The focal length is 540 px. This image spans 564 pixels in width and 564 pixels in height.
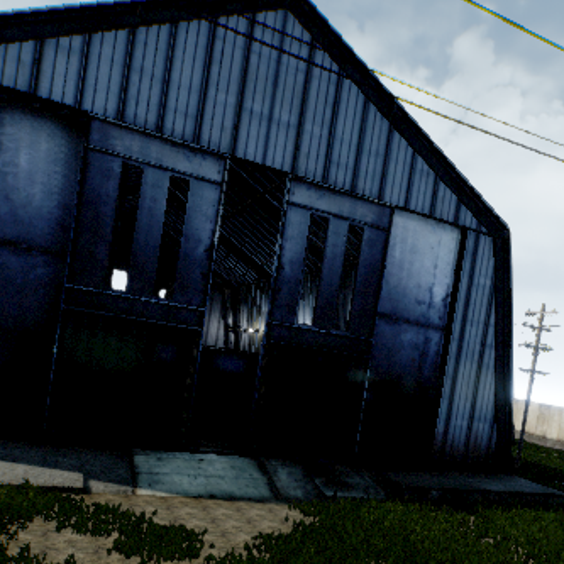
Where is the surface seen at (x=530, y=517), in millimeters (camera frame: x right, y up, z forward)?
(8726, -8206, 17492)

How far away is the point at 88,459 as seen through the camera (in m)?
16.2

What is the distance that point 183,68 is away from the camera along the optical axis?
19925 millimetres

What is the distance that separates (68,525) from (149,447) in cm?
649

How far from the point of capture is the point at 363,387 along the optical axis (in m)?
21.5

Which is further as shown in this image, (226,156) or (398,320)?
(398,320)

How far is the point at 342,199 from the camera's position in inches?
852

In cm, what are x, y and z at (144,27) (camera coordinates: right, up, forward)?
(-441, 807, 1956)

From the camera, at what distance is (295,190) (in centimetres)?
2092

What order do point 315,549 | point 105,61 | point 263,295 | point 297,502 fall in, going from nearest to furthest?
point 315,549 < point 297,502 < point 105,61 < point 263,295

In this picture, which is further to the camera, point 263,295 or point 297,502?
point 263,295

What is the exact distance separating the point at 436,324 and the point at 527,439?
101 feet

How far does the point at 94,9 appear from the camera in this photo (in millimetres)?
18792

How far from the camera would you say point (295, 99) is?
2136cm

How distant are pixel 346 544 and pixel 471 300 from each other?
47.2 feet

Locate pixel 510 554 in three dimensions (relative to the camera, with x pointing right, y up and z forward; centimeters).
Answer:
(610, -723, 1318)

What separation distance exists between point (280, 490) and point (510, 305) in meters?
13.8

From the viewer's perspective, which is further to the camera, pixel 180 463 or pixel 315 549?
pixel 180 463

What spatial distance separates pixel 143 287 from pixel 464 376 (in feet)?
46.9

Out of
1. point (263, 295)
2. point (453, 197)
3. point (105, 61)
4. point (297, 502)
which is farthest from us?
point (263, 295)

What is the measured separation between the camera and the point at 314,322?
20.8 meters

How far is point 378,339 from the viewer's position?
21997 millimetres

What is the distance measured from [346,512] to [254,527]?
10.8ft
